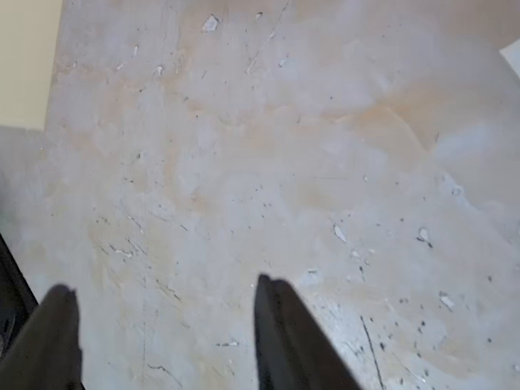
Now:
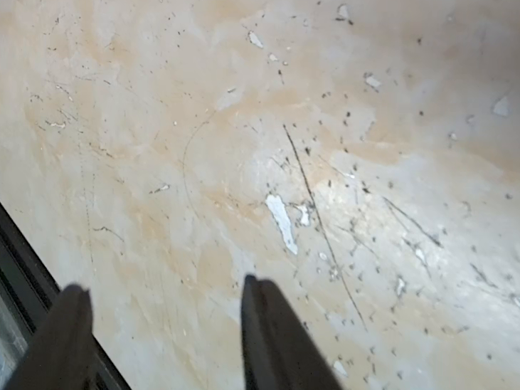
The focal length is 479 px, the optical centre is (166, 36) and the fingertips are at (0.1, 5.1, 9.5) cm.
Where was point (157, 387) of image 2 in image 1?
out of view
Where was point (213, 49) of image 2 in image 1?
[297, 229]
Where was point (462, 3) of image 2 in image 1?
out of view
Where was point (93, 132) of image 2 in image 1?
[162, 271]
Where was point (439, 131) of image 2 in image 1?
[505, 360]
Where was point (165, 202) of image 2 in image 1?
[232, 358]
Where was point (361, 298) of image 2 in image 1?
out of view
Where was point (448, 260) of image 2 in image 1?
out of view
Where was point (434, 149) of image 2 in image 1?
[500, 375]
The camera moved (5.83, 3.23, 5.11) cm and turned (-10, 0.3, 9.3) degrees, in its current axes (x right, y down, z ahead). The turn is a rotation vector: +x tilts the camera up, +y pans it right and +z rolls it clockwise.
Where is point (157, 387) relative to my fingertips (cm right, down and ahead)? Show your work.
In image 1: out of view, so can't triangulate
Depth ≈ 24.3 cm
Right of the camera ≈ -0.4 cm
Down from the camera ≈ 16.7 cm
Offset = (right, down, depth) - fingertips = (-0.4, 16.7, 24.3) - (0.1, 5.1, 9.5) = (-0.5, 11.6, 14.8) cm
Would the fingertips close on that exact spot? no
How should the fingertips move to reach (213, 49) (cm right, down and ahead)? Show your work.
In image 1: (297, 229)
Lens distortion: small
Without the rotation = (297, 229) rotated by (10, -0.3, -9.3) degrees = (309, 116)
Parallax in x = 309 - 213 = 96 px
Pixels from centre = 309 - 166 = 143 px
Depth = (focal length · move right - pixels from centre · move ahead) / parallax = (479 · 5.83 - 143 · 5.11) / 96 = (2792.57 - 730.73) / 96 = 2061.84 / 96 = 21.5 cm
Right of the camera = (x - centre x) · depth / focal length = (213 - 166) · 21.5 / 479 = 2.1 cm
Down from the camera = (y - centre y) · depth / focal length = (49 - 36) · 21.5 / 479 = 0.6 cm
Offset = (right, down, depth) - fingertips = (2.1, 0.6, 21.5) - (0.1, 5.1, 9.5) = (2.0, -4.5, 12.0) cm
Would the fingertips close on that exact spot? no
